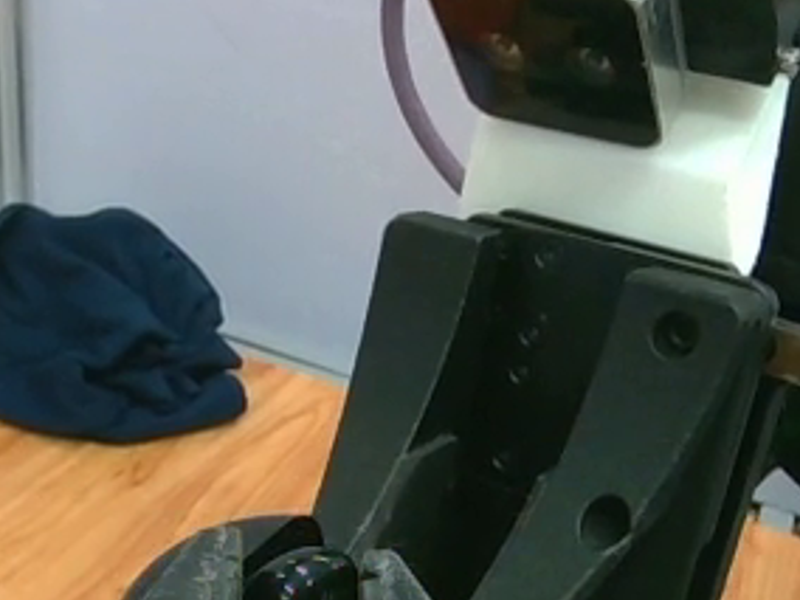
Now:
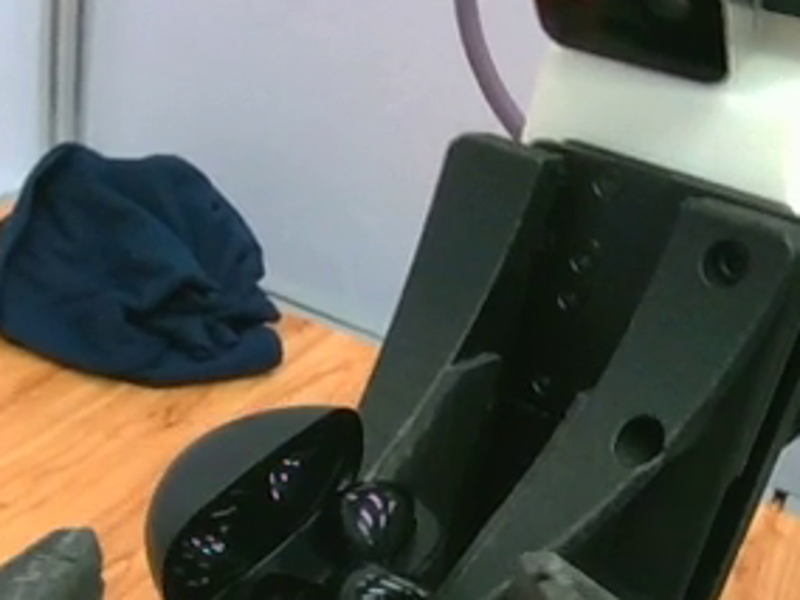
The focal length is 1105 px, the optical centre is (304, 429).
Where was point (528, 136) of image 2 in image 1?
[464, 211]
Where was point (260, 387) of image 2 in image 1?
[226, 436]
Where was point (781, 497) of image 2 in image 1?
[755, 508]
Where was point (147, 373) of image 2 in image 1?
[111, 431]
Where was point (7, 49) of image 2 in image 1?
out of view
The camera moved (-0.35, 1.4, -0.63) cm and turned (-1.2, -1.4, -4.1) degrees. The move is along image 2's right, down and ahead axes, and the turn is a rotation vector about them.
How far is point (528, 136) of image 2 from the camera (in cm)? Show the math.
Same point in image 1: (464, 211)
Lens distortion: small
Without the rotation = (464, 211) rotated by (1.2, 1.4, 4.1) degrees = (509, 199)
Shift in y = 199 − 136 = 63 px
Pixels from centre = 199 − 429 = -230 px
Depth = (focal length × move down − pixels from centre × move ahead) / shift = (1105 × 1.4 − (-230) × (-0.63)) / 63 = (1547 − 144.9) / 63 = 1402.1 / 63 = 22.3 cm
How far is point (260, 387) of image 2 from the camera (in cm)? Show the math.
Same point in image 1: (226, 436)
Lens distortion: small
Without the rotation = (226, 436) rotated by (1.2, 1.4, 4.1) degrees = (254, 408)
Shift in y = 408 − 387 = 21 px
Pixels from centre = 408 − 429 = -21 px
Depth = (focal length × move down − pixels from centre × move ahead) / shift = (1105 × 1.4 − (-21) × (-0.63)) / 21 = (1547 − 13.23) / 21 = 1533.77 / 21 = 73.0 cm
